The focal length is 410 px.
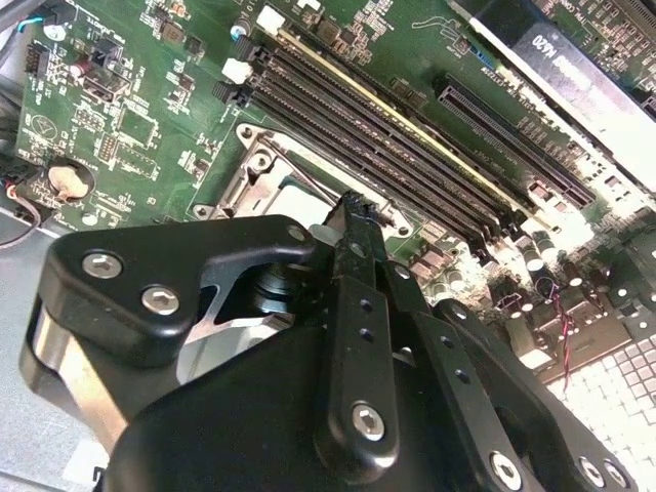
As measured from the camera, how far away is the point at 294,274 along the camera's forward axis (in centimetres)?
10.9

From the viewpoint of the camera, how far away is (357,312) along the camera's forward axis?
0.09 meters

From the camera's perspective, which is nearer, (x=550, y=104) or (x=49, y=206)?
(x=550, y=104)

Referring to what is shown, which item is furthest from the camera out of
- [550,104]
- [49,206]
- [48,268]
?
[49,206]

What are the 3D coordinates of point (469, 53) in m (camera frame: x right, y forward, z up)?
(0.057, 0.160, 0.075)

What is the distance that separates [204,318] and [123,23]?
0.464 feet

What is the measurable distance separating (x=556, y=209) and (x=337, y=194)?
0.11 m

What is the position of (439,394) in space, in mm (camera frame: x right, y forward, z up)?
(21, 76, -28)

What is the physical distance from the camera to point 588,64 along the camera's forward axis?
0.10 metres

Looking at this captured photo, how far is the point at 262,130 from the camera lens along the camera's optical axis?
18.7 centimetres

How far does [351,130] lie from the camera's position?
18.0 cm

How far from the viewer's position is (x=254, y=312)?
4.16 inches

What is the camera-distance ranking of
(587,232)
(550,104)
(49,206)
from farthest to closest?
(49,206) > (587,232) > (550,104)

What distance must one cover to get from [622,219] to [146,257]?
0.22 metres

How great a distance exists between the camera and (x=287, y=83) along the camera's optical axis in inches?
6.70

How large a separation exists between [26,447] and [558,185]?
25.6 centimetres

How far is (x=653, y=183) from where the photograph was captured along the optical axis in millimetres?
111

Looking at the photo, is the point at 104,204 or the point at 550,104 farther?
the point at 104,204

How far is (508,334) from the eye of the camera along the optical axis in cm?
24.5

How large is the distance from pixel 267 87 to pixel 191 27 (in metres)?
0.04

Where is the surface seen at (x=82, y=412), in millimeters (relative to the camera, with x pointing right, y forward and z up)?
(-42, 69, -29)

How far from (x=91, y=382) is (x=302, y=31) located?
0.471ft

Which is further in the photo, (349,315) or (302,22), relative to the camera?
(302,22)
